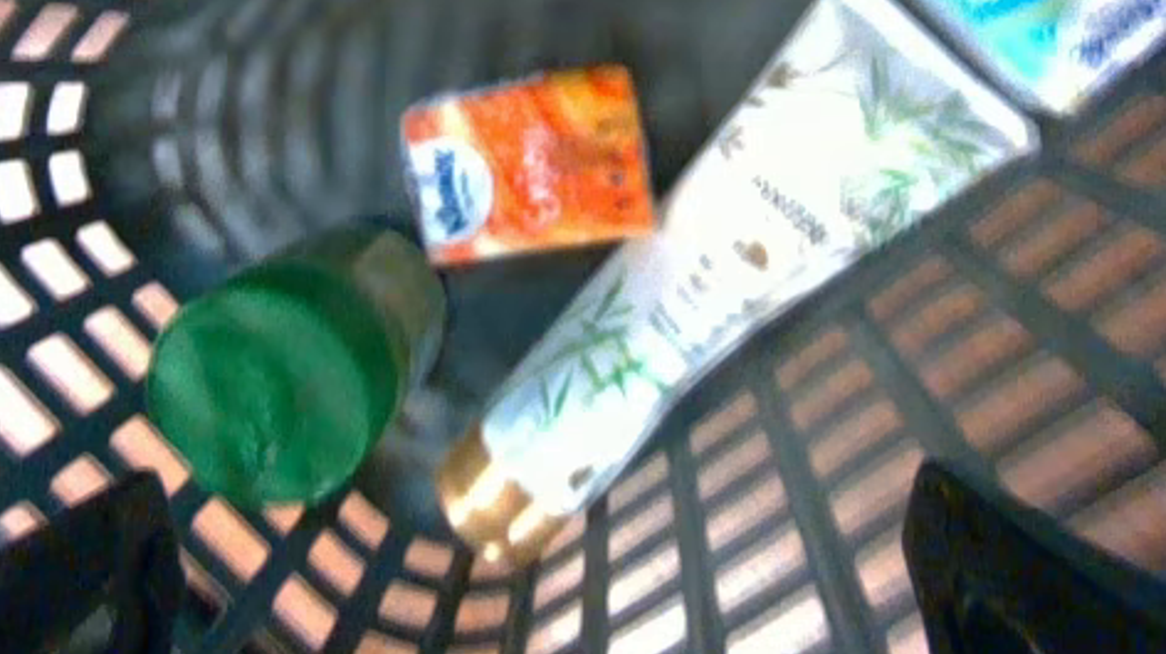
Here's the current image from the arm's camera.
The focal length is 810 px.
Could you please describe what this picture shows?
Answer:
A dark basket with slotted sides holds a white tube with a gold cap, a small orange packet, a container with a green top and part of another blue and white item, with dark gripper fingers at the lower edges.
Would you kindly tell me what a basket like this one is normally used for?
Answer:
It is normally used for holding or carrying things.
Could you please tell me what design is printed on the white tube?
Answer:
It has green, bamboo-like leaves printed on it.
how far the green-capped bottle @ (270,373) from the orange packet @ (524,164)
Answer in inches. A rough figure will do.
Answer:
4 inches
